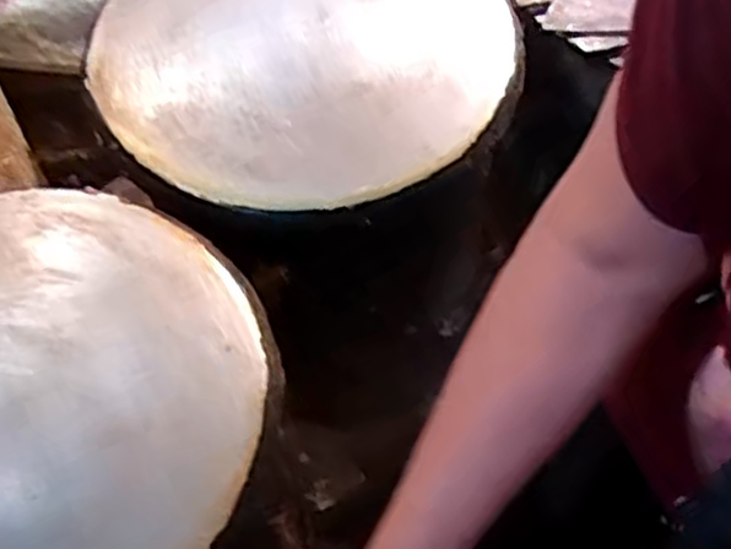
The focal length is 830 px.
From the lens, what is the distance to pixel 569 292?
0.412 metres

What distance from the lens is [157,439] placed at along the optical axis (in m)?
0.595

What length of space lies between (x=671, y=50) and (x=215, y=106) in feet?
1.662

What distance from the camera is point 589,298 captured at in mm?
412

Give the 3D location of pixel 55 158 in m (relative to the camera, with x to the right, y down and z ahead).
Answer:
(-0.436, -0.160, 1.244)

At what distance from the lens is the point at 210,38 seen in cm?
79.1

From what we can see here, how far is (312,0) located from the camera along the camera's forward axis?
2.659 feet

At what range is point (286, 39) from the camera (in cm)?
78.2

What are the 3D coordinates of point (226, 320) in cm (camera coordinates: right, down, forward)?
(-10.5, 3.7, 65.1)

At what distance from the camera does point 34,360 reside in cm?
62.5

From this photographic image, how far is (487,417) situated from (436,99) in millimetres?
396

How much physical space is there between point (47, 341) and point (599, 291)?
1.378ft

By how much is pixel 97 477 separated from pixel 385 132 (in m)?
0.365

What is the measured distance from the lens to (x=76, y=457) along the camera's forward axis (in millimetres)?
589

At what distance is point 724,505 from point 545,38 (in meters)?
0.543

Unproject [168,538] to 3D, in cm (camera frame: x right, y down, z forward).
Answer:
(-13.0, 17.8, 55.6)

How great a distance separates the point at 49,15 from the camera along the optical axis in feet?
3.573

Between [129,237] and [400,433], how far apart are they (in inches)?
20.42
